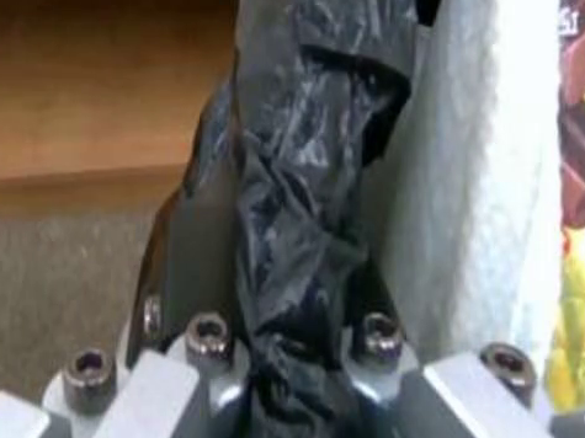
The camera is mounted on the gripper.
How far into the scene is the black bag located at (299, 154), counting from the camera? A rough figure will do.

I'd estimate 0.11 m.

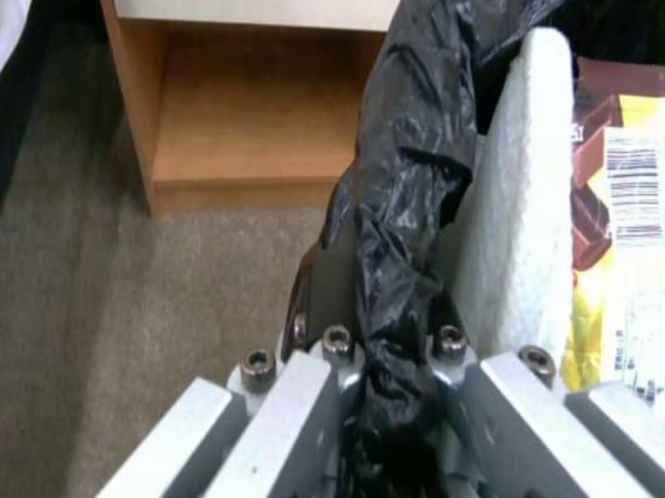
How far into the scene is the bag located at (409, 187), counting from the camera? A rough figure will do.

I'd estimate 0.11 m.

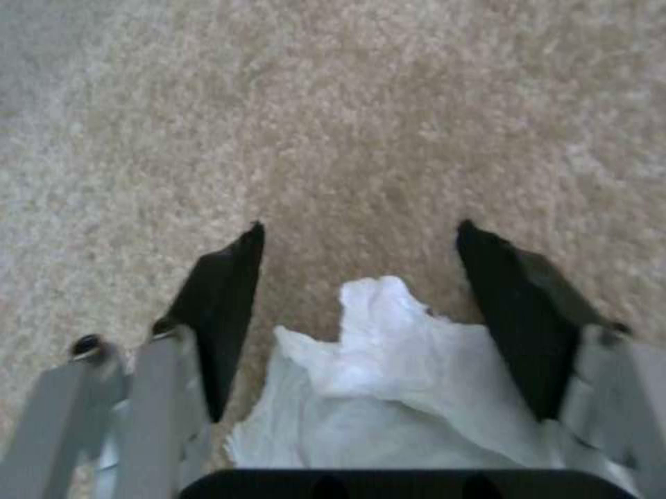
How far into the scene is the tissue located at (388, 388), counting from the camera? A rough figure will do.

I'd estimate 0.11 m.

